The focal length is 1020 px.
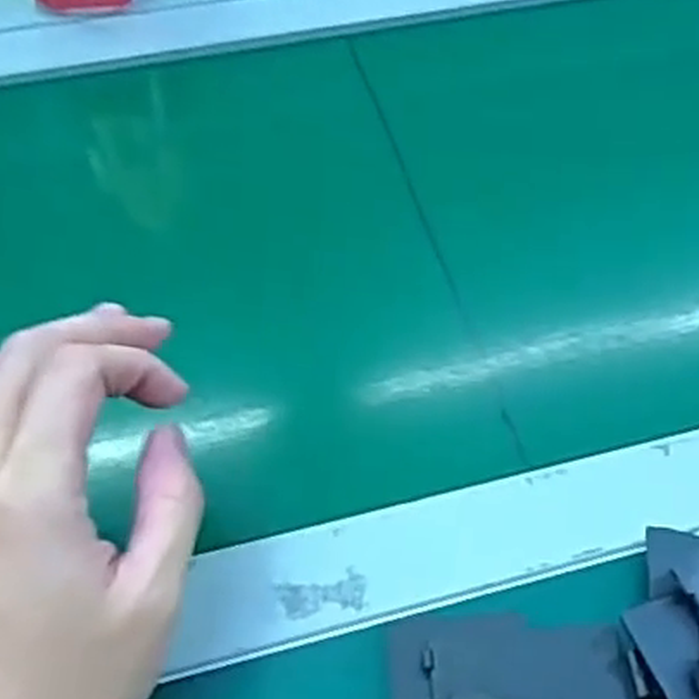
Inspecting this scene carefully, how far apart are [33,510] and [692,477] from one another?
22.0cm

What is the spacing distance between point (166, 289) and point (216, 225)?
0.182ft

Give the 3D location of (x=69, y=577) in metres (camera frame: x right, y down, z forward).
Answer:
(-0.071, 0.059, 0.273)

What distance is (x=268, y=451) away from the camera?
75.4 centimetres

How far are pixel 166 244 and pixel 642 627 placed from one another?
1.540ft

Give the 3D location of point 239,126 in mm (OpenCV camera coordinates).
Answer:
(-69, -143, 669)

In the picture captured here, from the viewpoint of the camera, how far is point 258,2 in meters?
0.582

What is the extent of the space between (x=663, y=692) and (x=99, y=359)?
191mm

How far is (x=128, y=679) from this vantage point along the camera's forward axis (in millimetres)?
283

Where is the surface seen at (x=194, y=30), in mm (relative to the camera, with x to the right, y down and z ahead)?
(-82, -174, 572)

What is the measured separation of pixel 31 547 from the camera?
27.1 cm

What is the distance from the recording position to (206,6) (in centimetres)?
58.3

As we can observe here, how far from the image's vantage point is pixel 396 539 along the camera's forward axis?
351mm

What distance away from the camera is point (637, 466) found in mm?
359

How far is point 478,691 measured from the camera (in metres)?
0.303

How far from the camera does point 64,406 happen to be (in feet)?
0.939

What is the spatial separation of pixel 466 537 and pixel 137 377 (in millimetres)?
123

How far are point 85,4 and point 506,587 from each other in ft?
1.330
